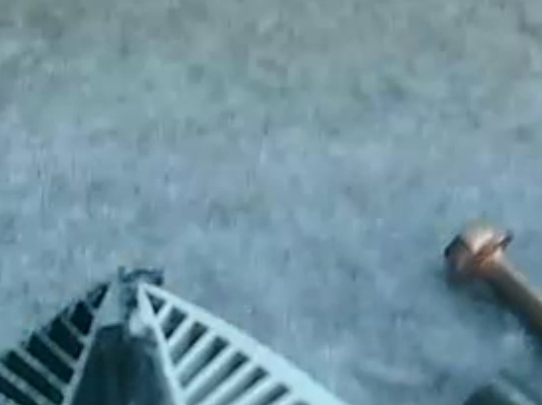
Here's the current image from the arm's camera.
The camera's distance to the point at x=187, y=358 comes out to one hundred ten millimetres.
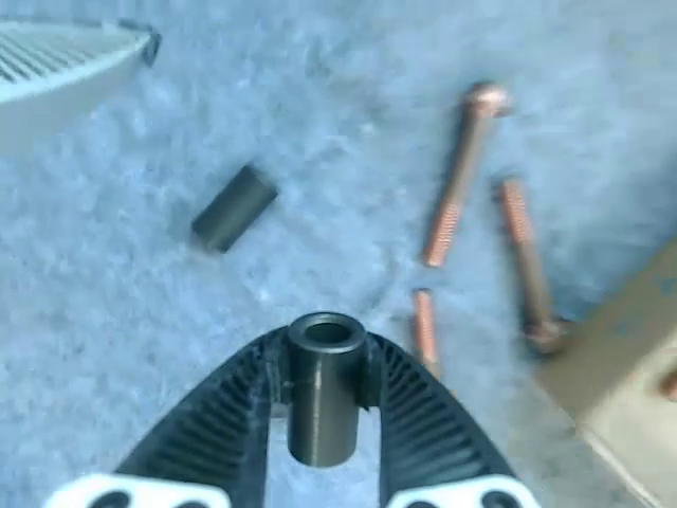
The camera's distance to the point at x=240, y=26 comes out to one hundred eighty-seven millimetres.
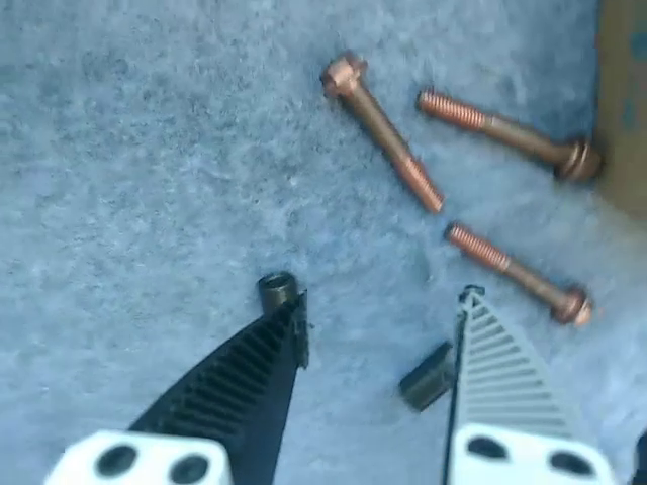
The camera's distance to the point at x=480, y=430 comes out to seventy-eight millimetres.
